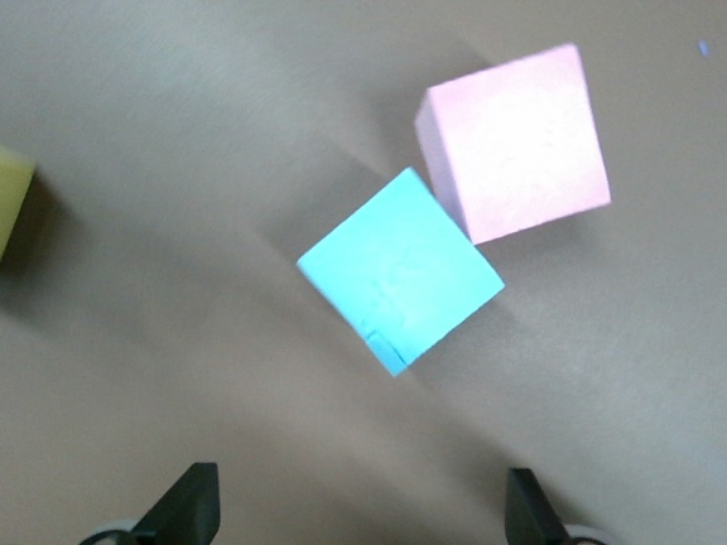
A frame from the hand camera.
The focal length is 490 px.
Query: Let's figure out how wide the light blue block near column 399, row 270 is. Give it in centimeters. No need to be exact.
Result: 6
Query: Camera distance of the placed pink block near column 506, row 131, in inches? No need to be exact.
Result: 7
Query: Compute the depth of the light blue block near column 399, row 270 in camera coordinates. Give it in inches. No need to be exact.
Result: 8
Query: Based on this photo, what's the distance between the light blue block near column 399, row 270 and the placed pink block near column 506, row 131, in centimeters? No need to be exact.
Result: 7
